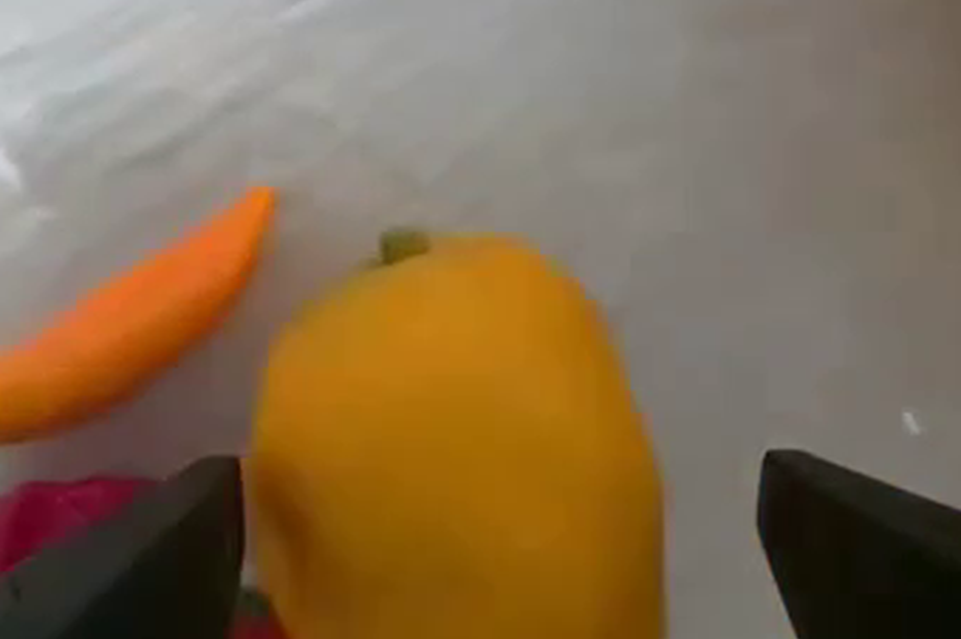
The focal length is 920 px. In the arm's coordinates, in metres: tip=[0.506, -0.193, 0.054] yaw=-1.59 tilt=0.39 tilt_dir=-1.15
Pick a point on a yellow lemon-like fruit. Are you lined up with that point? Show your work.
Yellow lemon-like fruit: at (462, 504)
Going straight down, the gripper lands at: (496, 503)
Gap right in the image ≈ -0.009 m
Gap up in the image ≈ 0.005 m
Image right, in the arm's axes = (cos(yaw), sin(yaw)) = (cos(-1.59), sin(-1.59)) = (-0.019, -1.000)
Image up, in the arm's axes = (-sin(yaw), cos(yaw)) = (1.000, -0.019)
Move = gap right * image right + gap up * image up = -0.009 * (-0.019, -1.000) + 0.005 * (1.000, -0.019) = (0.005, 0.009) m
New position = tip + move = (0.506, -0.193) + (0.005, 0.009) = (0.511, -0.184) m
Distance to move = sqrt(0.005^2 + 0.009^2) = 0.010 m
Lined up (within 0.02 m)? 0.010 < 0.02, so yes
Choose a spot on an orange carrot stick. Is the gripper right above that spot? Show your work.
Orange carrot stick: at (77, 349)
Going straight down, the gripper lands at: (496, 503)
Gap right in the image ≈ -0.045 m
Gap up in the image ≈ 0.015 m
Image right, in the arm's axes = (cos(yaw), sin(yaw)) = (cos(-1.59), sin(-1.59)) = (-0.019, -1.000)
Image up, in the arm's axes = (-sin(yaw), cos(yaw)) = (1.000, -0.019)
Move = gap right * image right + gap up * image up = -0.045 * (-0.019, -1.000) + 0.015 * (1.000, -0.019) = (0.016, 0.045) m
New position = tip + move = (0.506, -0.193) + (0.016, 0.045) = (0.522, -0.148) m
Distance to move = sqrt(0.016^2 + 0.045^2) = 0.048 m
Lined up (within 0.02 m)? 0.048 >= 0.02, so no
